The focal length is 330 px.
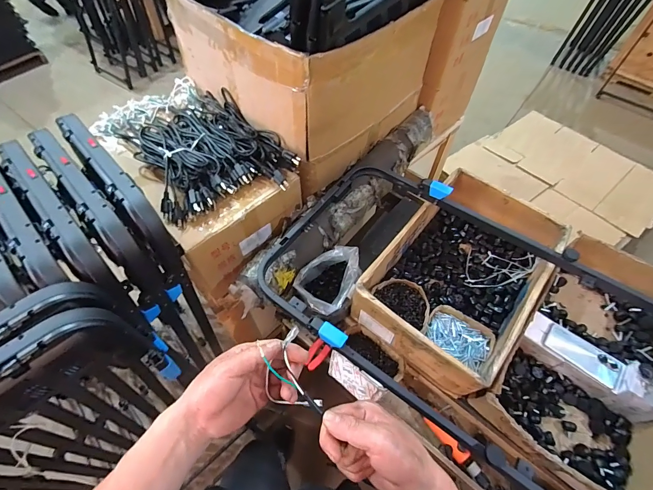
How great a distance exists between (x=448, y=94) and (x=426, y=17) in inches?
15.31

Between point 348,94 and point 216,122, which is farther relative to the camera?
point 216,122

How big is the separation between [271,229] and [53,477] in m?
0.915

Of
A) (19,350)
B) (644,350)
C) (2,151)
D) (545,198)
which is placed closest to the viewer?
(19,350)

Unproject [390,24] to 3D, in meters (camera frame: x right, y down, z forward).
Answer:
(0.145, -0.496, 0.735)

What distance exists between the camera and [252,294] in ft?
2.547

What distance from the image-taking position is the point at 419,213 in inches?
35.23

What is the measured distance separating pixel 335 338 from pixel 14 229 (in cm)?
63.5

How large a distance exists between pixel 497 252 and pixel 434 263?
0.663 feet

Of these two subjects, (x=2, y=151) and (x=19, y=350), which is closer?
(x=19, y=350)

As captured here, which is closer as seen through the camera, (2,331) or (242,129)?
(2,331)

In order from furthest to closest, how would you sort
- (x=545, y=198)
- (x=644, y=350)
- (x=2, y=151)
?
(x=545, y=198) > (x=644, y=350) > (x=2, y=151)

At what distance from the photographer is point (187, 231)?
0.759m

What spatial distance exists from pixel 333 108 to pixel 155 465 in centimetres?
73.0

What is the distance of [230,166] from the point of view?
831 mm

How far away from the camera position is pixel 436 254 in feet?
3.273

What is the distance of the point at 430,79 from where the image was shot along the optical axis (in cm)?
106.3

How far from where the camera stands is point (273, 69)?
0.710 meters

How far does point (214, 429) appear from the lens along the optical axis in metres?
0.385

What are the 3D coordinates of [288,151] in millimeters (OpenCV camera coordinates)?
(-93, -230, 807)

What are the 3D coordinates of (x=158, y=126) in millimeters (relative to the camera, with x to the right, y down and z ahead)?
(-467, -328, 909)

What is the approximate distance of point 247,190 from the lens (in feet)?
2.762

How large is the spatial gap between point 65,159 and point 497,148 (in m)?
2.321
